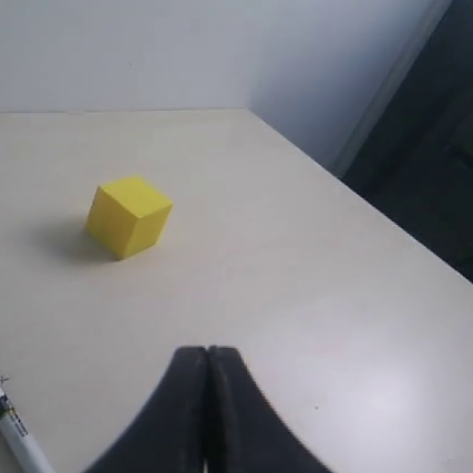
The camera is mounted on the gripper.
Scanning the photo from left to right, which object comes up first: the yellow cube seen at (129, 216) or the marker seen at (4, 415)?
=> the marker
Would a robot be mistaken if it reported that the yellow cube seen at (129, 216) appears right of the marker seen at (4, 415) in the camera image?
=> no
